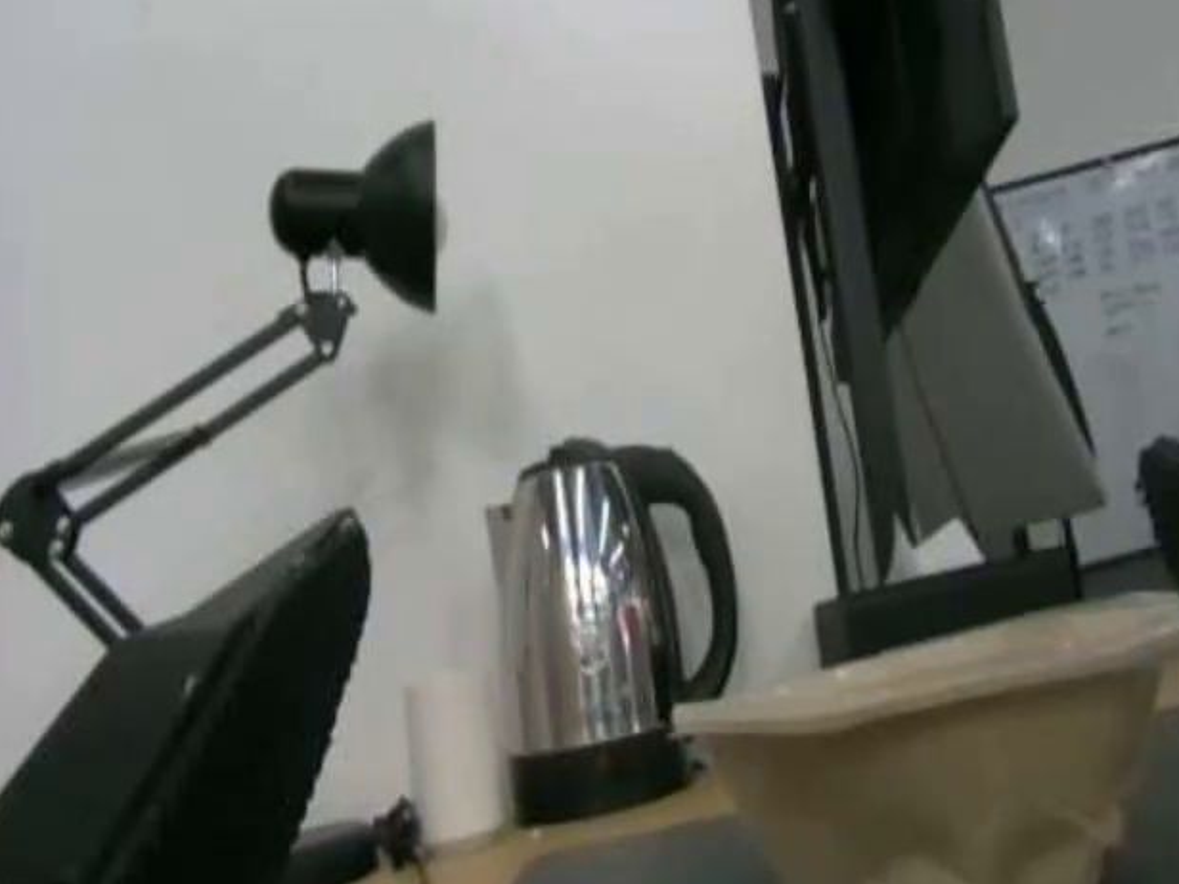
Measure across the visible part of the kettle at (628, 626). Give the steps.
Physical size: about 20.2 cm
Endpoints: (502, 638), (735, 617)
Apparent size = sqrt((735 - 502)^2 + (638 - 617)^2) = 234 px
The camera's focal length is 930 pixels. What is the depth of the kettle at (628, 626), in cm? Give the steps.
Distance = focal length * physical size / apparent size = 930 * 20.2 / 234 = 80.3 cm
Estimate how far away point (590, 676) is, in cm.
74.1
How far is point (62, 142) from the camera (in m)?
0.982
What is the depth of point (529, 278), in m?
0.938
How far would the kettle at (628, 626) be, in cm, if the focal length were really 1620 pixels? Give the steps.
Distance = focal length * physical size / apparent size = 1620 * 20.2 / 234 = 139.8 cm
